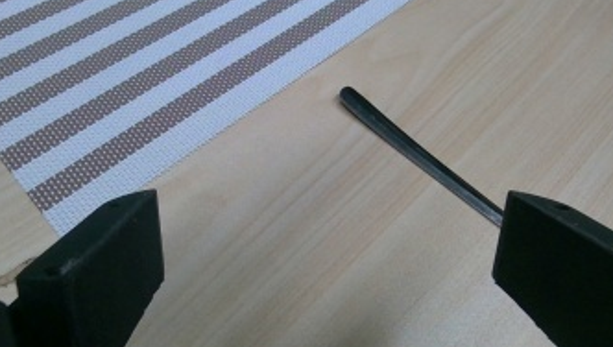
(1) camera-to-striped placemat located at column 87, row 63 minus camera-to-pixel column 178, row 303? (in inches)
Solution: 1.8 inches
(2) With pixel column 67, row 167 as zero, what's the depth of pixel column 379, row 69? (in inches)
Solution: 1.7 inches
(3) How far does the camera sit from pixel column 259, row 220? (in inches)
Solution: 5.8 inches
